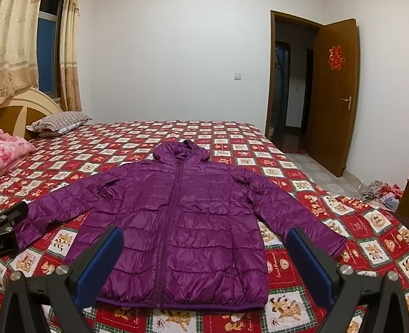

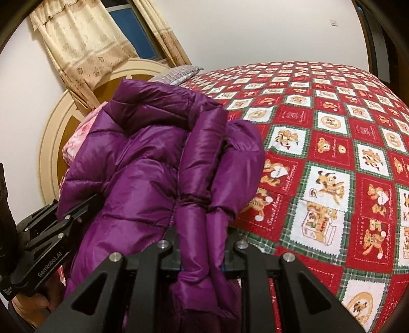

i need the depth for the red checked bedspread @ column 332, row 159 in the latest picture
0.2 m

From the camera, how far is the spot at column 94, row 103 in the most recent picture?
1.0 m

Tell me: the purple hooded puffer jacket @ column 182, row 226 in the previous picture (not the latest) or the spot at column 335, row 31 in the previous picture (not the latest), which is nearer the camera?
The purple hooded puffer jacket @ column 182, row 226 in the previous picture (not the latest)

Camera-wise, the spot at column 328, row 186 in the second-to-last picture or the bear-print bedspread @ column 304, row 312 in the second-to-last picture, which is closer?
The bear-print bedspread @ column 304, row 312 in the second-to-last picture

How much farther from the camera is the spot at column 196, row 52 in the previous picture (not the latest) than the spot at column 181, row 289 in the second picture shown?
2.1 m

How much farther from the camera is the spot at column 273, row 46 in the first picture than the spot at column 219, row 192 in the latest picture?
2.1 m

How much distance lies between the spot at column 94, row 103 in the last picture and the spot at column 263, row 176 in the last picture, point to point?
1.3 m

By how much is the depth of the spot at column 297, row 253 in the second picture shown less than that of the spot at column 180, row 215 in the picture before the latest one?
0.3 m

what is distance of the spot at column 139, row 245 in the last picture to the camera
0.1 m

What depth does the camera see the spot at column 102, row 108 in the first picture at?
2.4 m

